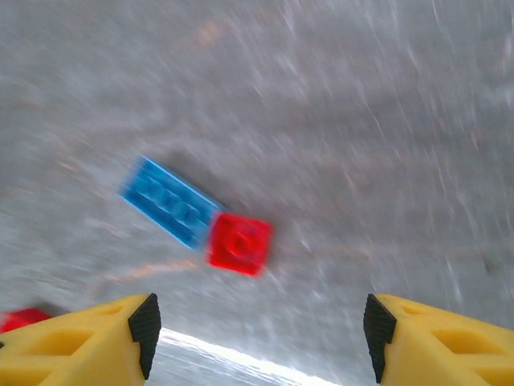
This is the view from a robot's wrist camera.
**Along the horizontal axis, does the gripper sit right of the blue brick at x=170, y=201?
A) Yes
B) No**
A) Yes

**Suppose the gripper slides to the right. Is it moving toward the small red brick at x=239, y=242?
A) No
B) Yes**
A) No

